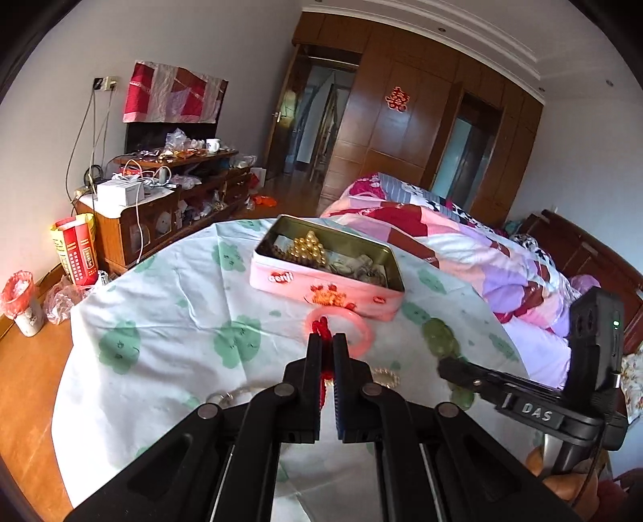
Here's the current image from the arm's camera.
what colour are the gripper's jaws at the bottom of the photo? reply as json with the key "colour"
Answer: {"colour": "black"}
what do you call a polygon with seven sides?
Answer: a seven-sided polygon is called a heptagon.
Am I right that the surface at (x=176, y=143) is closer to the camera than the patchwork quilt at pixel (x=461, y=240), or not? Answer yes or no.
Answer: No.
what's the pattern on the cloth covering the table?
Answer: it has green clover-like leaf shapes on a pale background.
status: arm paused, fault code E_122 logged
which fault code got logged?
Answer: E_122
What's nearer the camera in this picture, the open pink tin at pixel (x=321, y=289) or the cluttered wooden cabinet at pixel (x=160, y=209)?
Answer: The open pink tin.
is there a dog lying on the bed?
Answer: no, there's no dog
